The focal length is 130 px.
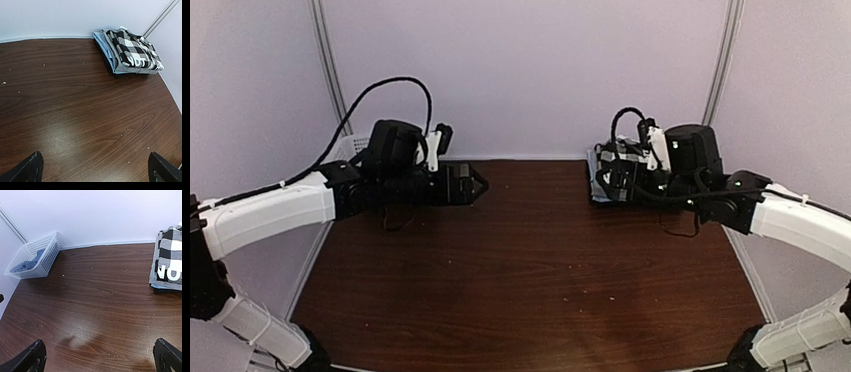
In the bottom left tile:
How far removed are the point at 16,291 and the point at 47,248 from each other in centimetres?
33.7

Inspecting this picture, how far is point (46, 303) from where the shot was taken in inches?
20.05

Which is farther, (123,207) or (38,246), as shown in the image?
(38,246)

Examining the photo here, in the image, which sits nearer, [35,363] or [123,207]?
[35,363]

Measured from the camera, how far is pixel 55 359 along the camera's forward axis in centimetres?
35.2

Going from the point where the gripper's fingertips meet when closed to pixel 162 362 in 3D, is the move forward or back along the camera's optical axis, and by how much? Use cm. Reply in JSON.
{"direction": "back", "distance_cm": 1.8}

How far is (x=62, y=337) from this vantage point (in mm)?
391

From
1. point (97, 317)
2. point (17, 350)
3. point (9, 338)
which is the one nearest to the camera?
point (97, 317)

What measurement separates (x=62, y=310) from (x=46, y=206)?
1.543ft

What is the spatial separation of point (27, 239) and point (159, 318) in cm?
86.7

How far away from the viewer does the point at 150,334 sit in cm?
28.8

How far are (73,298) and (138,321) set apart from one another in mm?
240

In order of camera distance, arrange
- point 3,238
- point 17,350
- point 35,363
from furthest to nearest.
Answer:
1. point 3,238
2. point 17,350
3. point 35,363

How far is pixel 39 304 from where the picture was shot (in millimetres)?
528

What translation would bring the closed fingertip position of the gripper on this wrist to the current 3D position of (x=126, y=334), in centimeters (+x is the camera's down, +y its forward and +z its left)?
(8.9, 22.4, -8.8)

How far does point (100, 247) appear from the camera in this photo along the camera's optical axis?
1.871 feet

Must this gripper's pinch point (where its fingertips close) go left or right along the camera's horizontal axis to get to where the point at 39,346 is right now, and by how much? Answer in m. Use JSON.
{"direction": "left", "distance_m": 0.047}

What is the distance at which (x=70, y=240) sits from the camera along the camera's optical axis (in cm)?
66.2

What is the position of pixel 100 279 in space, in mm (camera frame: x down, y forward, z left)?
(-5, 463, -35)

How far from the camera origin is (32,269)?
51.0 cm

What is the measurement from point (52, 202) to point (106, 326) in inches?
21.42

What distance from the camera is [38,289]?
0.588 meters

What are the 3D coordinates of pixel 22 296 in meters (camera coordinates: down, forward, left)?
(0.080, 0.622, 0.368)

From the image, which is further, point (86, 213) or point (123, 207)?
point (86, 213)

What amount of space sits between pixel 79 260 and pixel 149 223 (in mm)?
343

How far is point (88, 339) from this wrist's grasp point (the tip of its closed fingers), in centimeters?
28.6

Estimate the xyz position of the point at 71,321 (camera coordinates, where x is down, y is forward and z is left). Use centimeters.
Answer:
(13.5, 41.1, 6.4)
